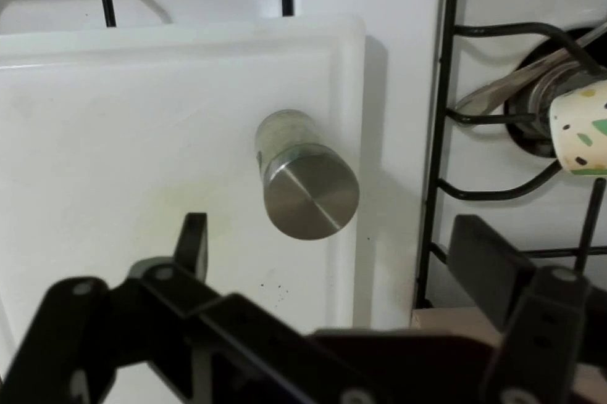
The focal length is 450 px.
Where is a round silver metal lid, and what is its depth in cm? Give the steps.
Pixel: (310, 184)
Edge pixels: (264, 192), (359, 192)
Span in the image = 359 − 264 = 95 px
Physical span ≈ 4.4 cm
Depth = focal length × physical span ÷ span in the image = 450 × 4.4 ÷ 95 = 20.8 cm
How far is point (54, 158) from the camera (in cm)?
29.7
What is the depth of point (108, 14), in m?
0.28
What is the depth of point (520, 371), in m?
0.07
